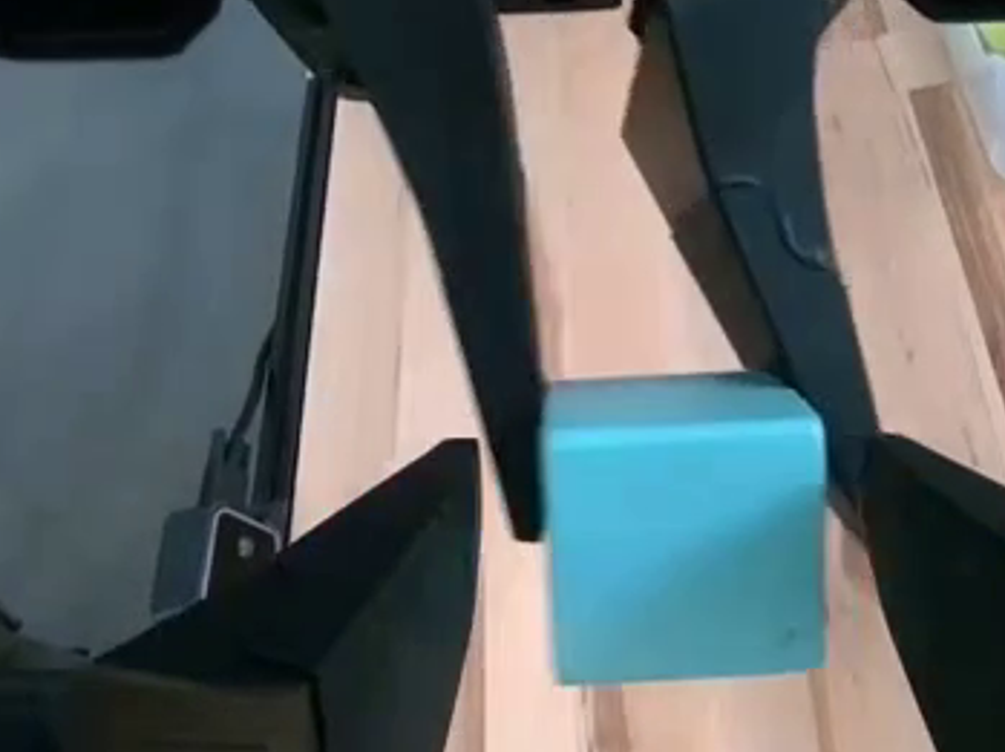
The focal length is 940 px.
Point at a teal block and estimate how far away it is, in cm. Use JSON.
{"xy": [681, 453], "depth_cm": 11.7}
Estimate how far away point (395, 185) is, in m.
0.522
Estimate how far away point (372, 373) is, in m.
0.462
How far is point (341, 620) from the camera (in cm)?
6.4
